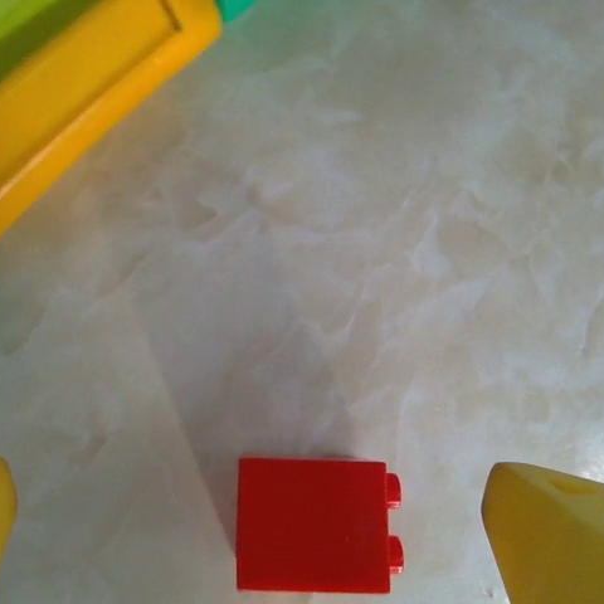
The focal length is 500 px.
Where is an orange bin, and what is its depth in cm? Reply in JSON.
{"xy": [40, 126], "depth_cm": 14.3}
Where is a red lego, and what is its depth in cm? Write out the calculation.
Pixel: (315, 524)
Edges: (237, 523), (388, 527)
Size in the image = √((388 - 237)² + (527 - 523)²) = 151 px
Real size ≈ 3.8 cm
Distance from the camera = focal length · real size / size in the image = 500 · 3.8 / 151 = 12.6 cm
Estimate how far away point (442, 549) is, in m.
0.153
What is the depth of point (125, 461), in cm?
15.8
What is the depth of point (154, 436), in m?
0.160
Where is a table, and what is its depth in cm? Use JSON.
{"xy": [417, 227], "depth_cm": 18.0}
